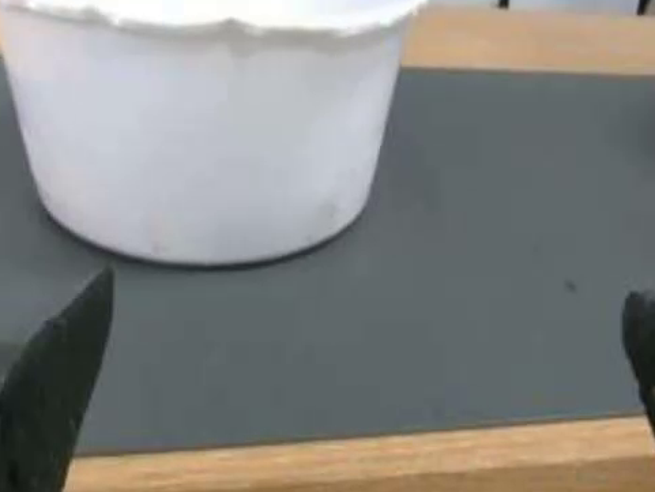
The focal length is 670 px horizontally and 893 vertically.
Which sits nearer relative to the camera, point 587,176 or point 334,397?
point 334,397

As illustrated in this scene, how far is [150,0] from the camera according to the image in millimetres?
455

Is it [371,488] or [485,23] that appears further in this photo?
[485,23]

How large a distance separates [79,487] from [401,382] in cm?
13.1

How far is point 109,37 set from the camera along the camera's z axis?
28.0 cm

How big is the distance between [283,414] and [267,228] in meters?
0.095

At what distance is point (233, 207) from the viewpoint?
0.323 m

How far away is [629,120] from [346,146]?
335mm

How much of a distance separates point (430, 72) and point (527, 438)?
0.401 metres

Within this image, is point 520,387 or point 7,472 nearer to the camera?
point 7,472

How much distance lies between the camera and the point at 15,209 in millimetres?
363

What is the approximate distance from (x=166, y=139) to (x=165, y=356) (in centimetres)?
7.4

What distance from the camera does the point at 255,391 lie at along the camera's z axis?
26.7cm

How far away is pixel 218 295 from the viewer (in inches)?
12.47

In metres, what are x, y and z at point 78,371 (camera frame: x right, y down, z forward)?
(-0.043, 0.016, 0.113)

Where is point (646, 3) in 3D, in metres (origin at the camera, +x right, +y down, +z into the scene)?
(1.050, -0.595, 2.242)

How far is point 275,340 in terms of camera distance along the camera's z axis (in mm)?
294

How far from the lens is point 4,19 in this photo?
0.299 m

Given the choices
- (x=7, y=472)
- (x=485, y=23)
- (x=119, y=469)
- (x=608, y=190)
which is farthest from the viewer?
(x=485, y=23)

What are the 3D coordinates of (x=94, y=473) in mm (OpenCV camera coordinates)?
(-83, 61, 230)

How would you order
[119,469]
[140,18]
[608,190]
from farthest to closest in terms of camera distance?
1. [608,190]
2. [140,18]
3. [119,469]

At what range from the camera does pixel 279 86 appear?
302mm

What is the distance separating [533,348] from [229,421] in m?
0.144
